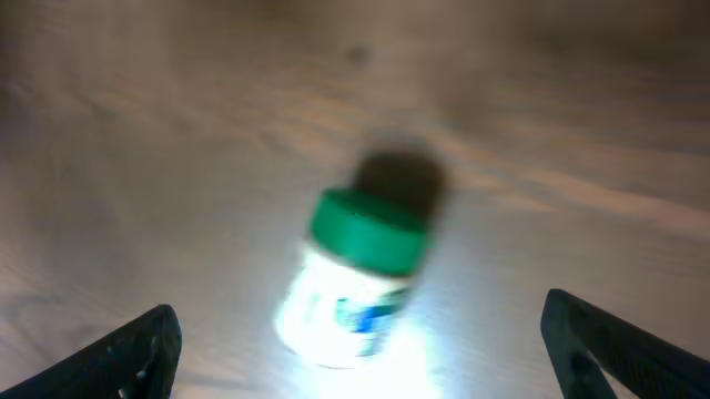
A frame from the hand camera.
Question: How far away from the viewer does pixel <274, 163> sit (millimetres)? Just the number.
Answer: 261

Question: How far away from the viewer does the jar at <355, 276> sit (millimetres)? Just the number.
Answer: 183

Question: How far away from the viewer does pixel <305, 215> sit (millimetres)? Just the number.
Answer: 257

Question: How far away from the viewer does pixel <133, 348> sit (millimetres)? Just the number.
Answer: 77

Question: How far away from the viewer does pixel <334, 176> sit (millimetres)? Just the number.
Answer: 248

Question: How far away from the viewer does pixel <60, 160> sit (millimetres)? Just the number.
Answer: 329

